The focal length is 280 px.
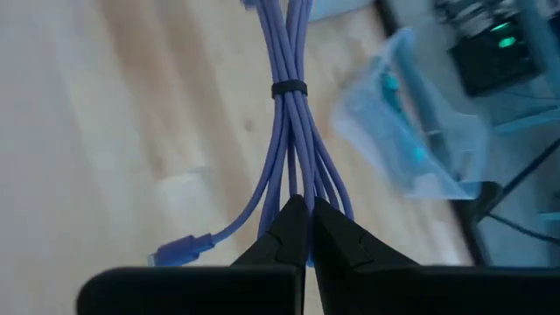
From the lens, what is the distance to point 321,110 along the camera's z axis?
322 mm

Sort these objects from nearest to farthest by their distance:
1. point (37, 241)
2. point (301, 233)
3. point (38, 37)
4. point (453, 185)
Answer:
point (301, 233) → point (37, 241) → point (38, 37) → point (453, 185)

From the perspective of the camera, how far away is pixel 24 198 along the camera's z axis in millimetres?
190

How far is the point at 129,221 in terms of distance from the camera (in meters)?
0.215

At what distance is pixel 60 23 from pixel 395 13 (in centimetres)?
41.5

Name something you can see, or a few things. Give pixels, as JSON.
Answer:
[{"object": "black tie", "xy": [289, 89]}]

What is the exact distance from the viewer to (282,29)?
0.102 meters

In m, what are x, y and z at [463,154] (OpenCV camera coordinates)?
(0.269, -0.006, 0.412)

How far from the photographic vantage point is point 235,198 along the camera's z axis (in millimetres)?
257

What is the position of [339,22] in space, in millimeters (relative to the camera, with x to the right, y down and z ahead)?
(79, -176, 366)

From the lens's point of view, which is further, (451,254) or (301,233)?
(451,254)

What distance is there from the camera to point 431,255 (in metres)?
0.357

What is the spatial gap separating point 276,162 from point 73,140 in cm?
18.4

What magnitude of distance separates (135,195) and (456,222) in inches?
15.76

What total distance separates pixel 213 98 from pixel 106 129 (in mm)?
93

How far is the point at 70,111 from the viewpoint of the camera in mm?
212

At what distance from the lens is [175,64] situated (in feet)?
0.841

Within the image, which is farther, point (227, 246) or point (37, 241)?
point (227, 246)
